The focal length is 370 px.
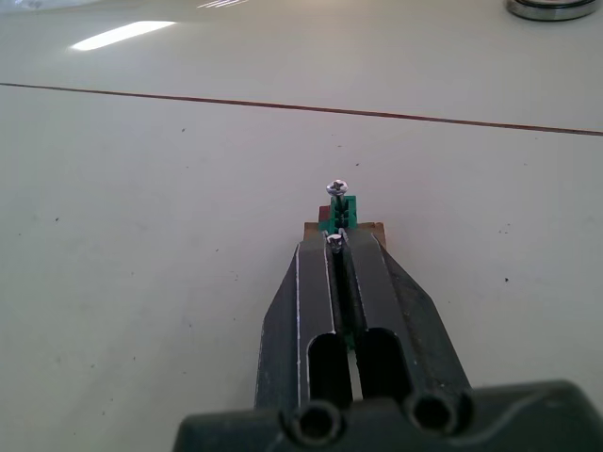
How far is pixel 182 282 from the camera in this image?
12.8 cm

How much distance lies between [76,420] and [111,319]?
0.101 feet

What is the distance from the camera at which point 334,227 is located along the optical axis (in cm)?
10.7

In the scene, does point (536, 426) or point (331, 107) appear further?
point (331, 107)

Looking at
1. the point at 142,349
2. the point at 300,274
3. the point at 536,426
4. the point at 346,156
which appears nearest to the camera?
the point at 536,426

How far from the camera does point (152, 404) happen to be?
0.10 m

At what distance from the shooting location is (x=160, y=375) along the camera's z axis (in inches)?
4.14

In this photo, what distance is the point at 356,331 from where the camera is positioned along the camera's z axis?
2.57 inches

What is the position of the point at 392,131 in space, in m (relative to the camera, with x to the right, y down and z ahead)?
(0.040, -0.043, 0.163)

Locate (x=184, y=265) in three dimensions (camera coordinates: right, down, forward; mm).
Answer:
(-43, 14, 133)

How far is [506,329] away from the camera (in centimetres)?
10.2

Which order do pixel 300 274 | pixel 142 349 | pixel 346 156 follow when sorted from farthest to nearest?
1. pixel 346 156
2. pixel 142 349
3. pixel 300 274

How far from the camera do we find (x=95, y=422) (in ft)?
0.32

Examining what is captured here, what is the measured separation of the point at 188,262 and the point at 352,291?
0.08 metres

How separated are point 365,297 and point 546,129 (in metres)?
0.14

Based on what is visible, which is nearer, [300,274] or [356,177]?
[300,274]

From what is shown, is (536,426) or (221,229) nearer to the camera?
(536,426)

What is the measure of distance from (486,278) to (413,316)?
6.0 centimetres

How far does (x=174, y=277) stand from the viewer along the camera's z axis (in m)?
0.13

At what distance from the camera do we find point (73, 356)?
11.2 cm

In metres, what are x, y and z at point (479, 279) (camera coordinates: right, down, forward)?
(0.054, 0.016, 0.112)

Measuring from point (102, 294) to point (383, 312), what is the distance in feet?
0.35
